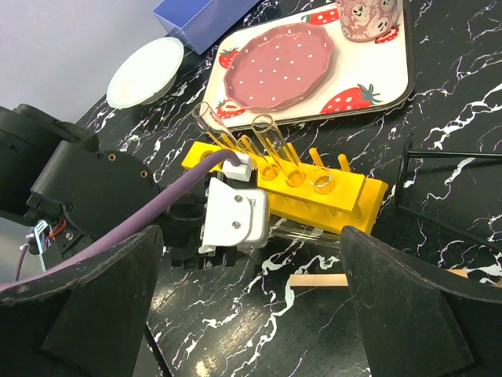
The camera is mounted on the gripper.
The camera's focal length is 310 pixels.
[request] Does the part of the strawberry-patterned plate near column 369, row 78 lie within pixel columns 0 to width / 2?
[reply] No
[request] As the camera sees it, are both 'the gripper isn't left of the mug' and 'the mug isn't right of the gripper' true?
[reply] No
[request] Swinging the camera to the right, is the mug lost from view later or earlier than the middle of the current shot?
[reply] Later
